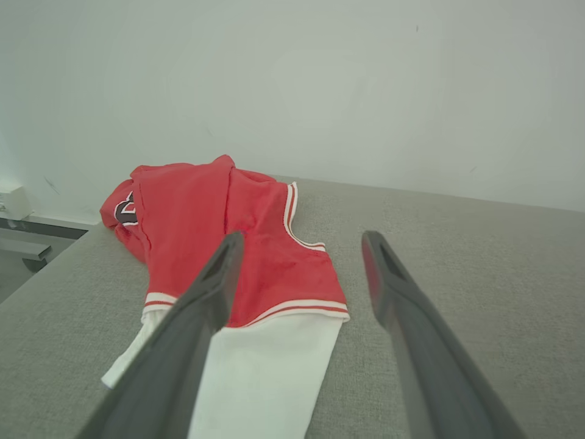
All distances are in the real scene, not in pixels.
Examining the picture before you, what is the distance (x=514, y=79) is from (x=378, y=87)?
0.25 m

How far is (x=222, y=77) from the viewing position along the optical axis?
0.62m

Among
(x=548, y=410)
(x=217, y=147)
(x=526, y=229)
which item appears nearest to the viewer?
(x=548, y=410)

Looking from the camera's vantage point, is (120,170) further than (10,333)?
Yes

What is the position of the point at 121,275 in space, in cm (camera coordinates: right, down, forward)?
(-17.1, 5.7, 29.5)

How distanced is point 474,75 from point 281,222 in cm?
49.9

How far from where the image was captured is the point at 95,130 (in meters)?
0.71

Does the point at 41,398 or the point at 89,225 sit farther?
the point at 89,225

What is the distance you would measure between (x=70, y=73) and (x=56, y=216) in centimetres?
41.7

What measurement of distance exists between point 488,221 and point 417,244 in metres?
0.14

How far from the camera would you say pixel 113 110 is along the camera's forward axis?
0.68 metres

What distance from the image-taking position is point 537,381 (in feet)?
0.67

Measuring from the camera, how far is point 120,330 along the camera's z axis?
24.0 centimetres

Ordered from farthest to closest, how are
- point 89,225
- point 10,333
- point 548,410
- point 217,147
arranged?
1. point 89,225
2. point 217,147
3. point 10,333
4. point 548,410

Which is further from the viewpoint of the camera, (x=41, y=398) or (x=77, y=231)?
(x=77, y=231)

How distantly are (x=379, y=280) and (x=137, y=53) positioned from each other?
73.0 centimetres

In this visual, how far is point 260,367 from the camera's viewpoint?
8.45 inches

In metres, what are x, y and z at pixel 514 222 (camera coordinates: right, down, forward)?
(0.309, 0.004, 0.397)

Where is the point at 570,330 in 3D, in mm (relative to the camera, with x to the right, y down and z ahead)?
(246, 98, 241)

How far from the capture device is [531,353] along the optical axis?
22.4 cm

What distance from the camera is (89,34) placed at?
615 mm

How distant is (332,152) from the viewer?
25.66 inches

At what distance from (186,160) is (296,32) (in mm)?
362
